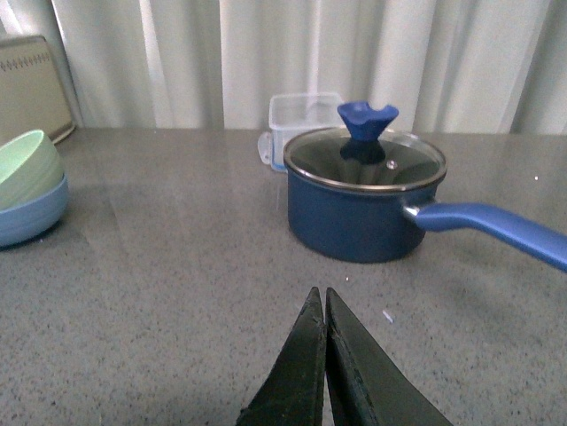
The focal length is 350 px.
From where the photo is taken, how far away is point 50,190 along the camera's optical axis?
371mm

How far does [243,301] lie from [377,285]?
0.124m

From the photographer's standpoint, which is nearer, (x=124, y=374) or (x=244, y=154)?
(x=124, y=374)

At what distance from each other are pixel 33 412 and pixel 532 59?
2.872 ft

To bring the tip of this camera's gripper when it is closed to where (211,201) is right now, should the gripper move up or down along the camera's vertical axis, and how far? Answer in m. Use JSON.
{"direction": "up", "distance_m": 0.043}

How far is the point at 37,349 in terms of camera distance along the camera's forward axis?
267 millimetres

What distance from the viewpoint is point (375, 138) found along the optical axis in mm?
350

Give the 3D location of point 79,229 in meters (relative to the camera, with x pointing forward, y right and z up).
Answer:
(0.409, -0.239, -0.014)

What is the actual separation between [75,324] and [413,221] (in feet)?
0.975

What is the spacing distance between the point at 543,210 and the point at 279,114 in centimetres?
46.6

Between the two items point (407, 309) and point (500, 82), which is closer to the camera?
point (407, 309)

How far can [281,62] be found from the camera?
677 mm

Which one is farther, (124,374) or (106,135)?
(106,135)

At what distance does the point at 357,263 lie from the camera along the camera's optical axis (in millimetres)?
351

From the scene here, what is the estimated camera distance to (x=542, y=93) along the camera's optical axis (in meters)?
0.693

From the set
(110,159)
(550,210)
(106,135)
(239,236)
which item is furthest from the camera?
(106,135)

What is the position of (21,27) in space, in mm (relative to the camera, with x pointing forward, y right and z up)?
(646, -483, 349)

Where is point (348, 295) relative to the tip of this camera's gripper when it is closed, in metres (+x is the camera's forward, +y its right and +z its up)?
(0.215, 0.050, -0.047)

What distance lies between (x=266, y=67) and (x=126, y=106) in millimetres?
310

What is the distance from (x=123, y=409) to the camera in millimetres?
228

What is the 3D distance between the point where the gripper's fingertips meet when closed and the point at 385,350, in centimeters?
19.4

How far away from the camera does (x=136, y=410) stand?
0.744 ft

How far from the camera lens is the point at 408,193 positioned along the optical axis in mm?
305

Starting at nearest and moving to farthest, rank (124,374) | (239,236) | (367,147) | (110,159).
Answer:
(124,374) → (367,147) → (239,236) → (110,159)

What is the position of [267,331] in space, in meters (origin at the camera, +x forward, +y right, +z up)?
(0.280, -0.013, -0.090)

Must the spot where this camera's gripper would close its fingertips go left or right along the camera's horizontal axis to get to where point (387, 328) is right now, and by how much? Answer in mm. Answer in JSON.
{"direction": "right", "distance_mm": 75}
